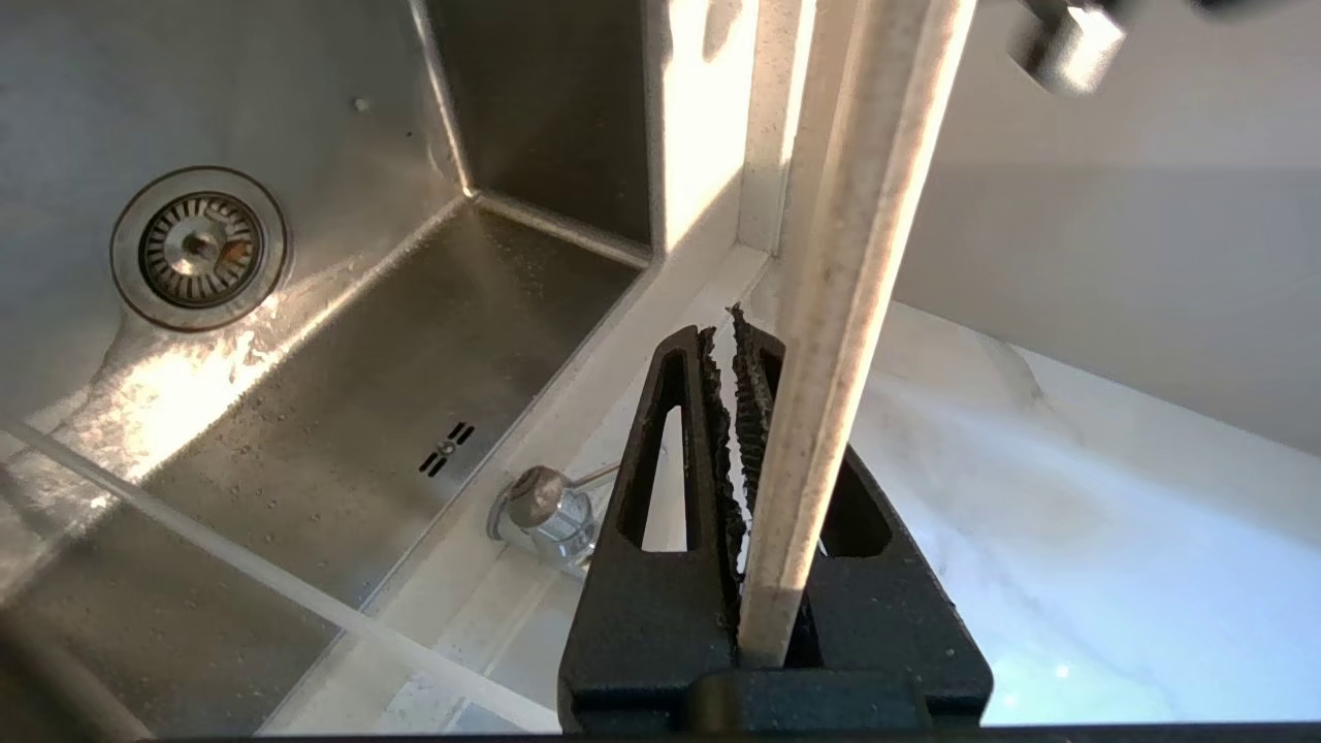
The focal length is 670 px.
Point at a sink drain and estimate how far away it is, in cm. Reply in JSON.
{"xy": [199, 230], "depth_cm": 44.6}
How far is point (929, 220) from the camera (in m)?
0.65
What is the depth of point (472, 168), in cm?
62.9
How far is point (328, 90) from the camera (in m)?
0.48
